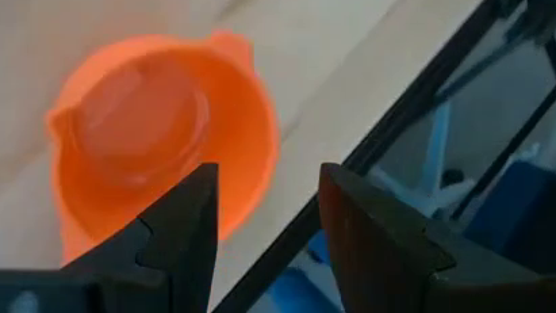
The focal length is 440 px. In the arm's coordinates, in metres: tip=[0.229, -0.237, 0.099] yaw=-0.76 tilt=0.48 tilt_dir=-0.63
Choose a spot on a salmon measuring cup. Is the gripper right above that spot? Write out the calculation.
Salmon measuring cup: at (165, 110)
Spot straight below the gripper: (151, 89)
Error right in the image: about 0.007 m
Error up in the image: about -0.011 m
Image right, in the arm's axes = (cos(yaw), sin(yaw)) = (cos(-0.76), sin(-0.76)) = (0.725, -0.689)
Image up, in the arm's axes = (-sin(yaw), cos(yaw)) = (0.689, 0.725)
Move = error right * image right + error up * image up = 0.007 * (0.725, -0.689) + (-0.011) * (0.689, 0.725) = (-0.003, -0.013) m
Target = tip + move = (0.229, -0.237) + (-0.003, -0.013) = (0.226, -0.250) m
Distance to move = sqrt((-0.003)^2 + (-0.013)^2) = 0.013 m
Lined up (within 0.02 m)? 0.013 < 0.02, so yes
